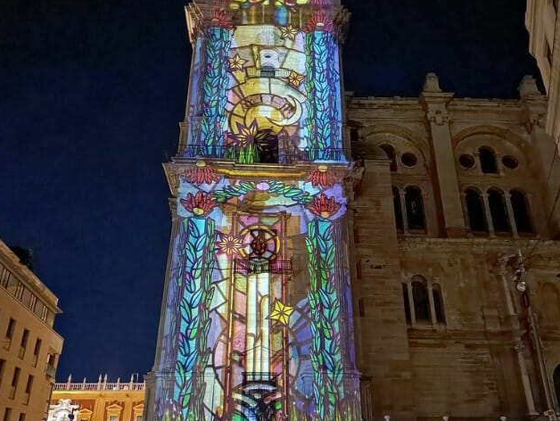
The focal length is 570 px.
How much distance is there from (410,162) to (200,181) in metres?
14.6

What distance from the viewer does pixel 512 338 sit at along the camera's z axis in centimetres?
2654

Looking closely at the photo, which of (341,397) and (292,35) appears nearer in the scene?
(341,397)

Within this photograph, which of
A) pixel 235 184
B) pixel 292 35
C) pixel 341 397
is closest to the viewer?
pixel 341 397

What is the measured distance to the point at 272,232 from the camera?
25516 millimetres

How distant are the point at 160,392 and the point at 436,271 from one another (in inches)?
590

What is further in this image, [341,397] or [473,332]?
[473,332]

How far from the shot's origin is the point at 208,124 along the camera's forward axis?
26844 millimetres

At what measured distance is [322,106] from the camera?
91.6 ft

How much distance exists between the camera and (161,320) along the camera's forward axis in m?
22.8

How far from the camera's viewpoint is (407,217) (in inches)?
1268

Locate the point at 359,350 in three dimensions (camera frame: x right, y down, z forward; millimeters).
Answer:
(3269, 5701, 23449)

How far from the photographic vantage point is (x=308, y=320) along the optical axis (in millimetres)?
23072

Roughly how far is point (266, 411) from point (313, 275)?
5644mm

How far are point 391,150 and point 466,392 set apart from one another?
1471 centimetres

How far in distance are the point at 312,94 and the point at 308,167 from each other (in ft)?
15.5

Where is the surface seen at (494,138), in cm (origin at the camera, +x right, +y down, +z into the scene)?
(1314, -440, 3462)

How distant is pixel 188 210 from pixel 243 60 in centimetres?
937

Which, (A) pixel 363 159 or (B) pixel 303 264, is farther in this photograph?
(A) pixel 363 159

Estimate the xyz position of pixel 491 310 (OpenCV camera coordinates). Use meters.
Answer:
(10.29, 4.87, 27.65)

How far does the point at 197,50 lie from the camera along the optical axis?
29.2 metres

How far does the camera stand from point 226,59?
28.8 metres

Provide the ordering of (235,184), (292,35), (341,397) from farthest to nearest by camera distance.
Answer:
1. (292,35)
2. (235,184)
3. (341,397)
